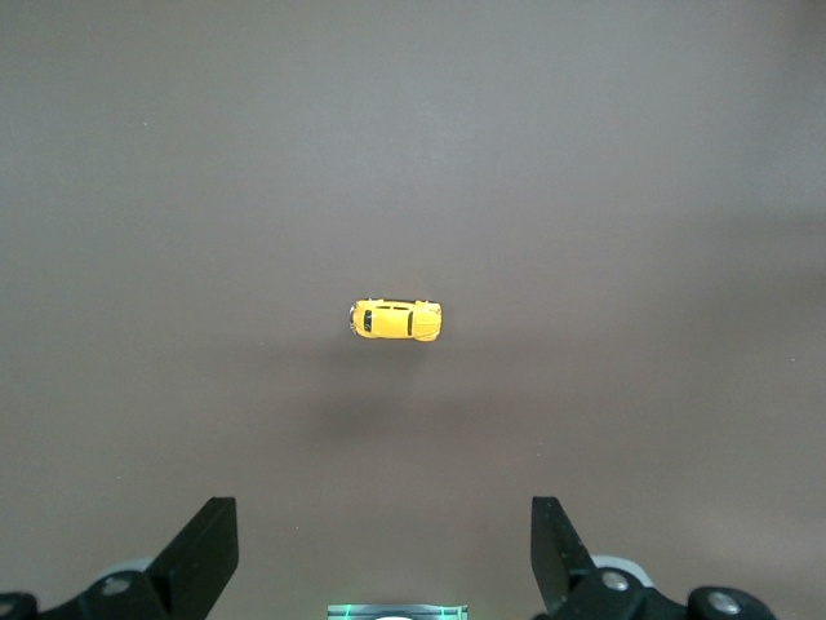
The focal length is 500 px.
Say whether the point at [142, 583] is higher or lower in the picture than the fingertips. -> lower
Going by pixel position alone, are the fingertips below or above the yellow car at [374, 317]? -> below
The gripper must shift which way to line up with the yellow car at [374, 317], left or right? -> left
